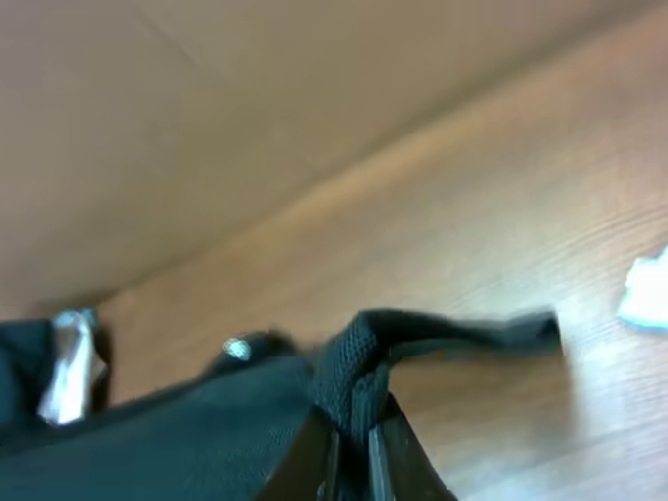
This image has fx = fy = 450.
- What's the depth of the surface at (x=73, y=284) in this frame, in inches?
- about 31.4 inches
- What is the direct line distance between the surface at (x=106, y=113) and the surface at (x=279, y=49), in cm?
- about 20.2 centimeters
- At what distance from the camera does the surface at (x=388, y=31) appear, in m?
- about 0.507 meters
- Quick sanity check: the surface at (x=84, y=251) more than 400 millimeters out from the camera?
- yes
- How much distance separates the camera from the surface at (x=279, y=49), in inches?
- about 19.4 inches
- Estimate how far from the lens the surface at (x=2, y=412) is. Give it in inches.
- about 25.3 inches
